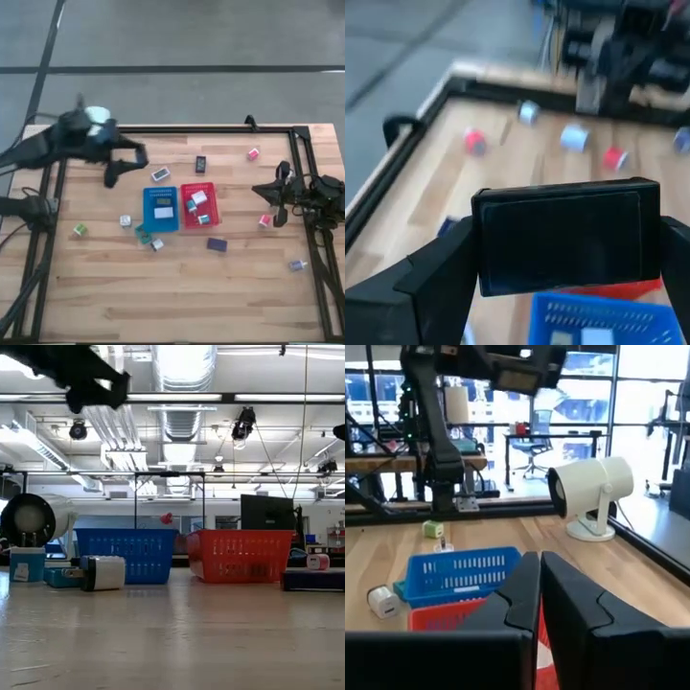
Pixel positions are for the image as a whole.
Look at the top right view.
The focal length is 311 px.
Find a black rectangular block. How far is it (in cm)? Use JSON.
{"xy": [566, 238], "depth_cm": 9.6}
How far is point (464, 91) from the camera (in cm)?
69.1
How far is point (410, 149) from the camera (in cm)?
54.8
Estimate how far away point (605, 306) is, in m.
0.334
